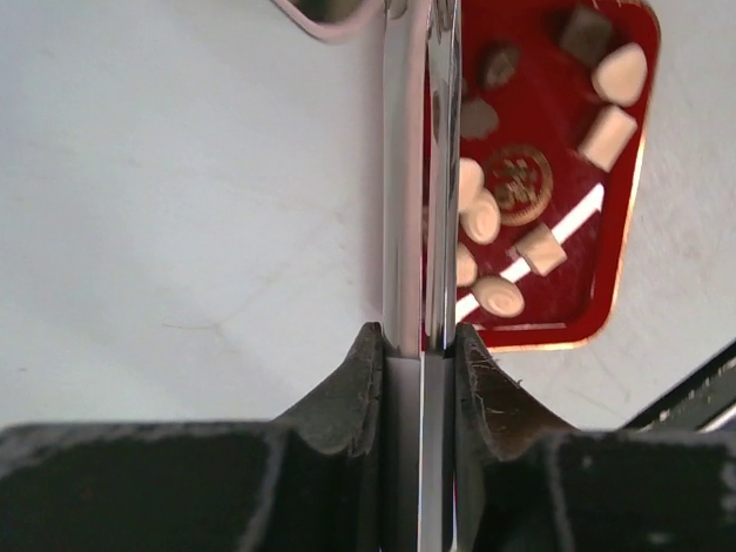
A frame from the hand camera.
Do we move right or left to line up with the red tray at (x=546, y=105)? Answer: Right
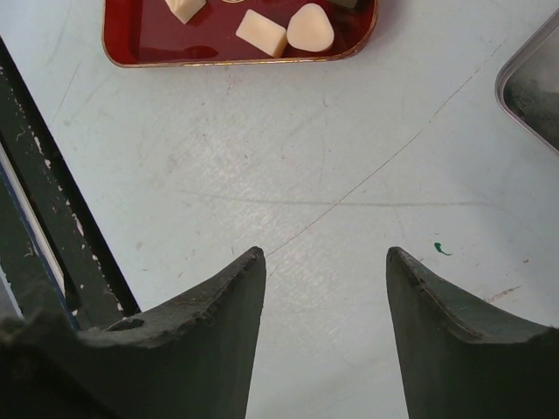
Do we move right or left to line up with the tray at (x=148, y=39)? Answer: Left
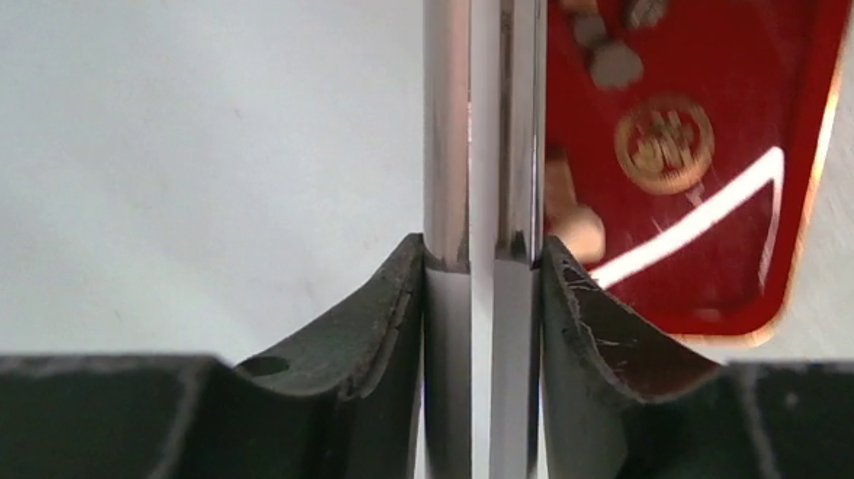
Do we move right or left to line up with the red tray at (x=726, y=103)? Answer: Right
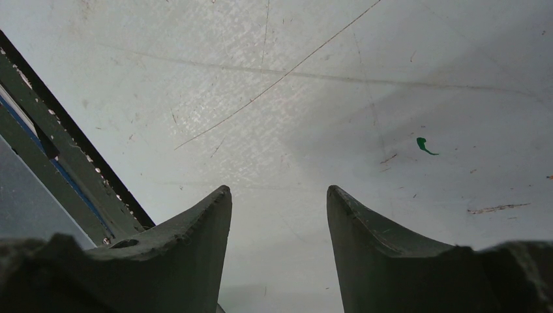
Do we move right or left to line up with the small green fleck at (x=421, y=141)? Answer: Right
